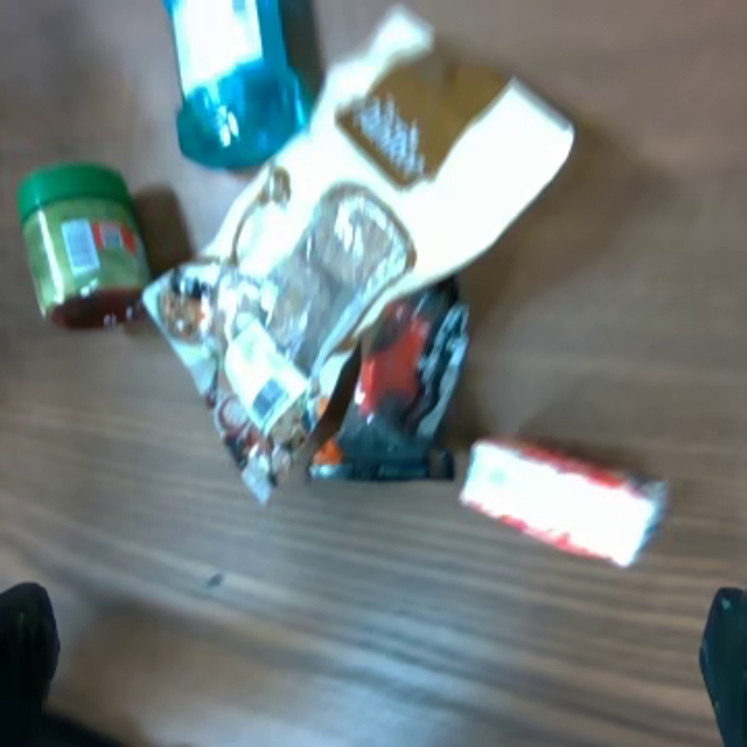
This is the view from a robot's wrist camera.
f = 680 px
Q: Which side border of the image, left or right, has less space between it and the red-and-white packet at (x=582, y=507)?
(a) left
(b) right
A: b
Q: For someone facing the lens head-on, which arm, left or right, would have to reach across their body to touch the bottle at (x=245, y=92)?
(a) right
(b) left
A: b
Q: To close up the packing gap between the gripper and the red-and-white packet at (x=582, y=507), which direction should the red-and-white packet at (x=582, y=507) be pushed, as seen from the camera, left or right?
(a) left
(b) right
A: a
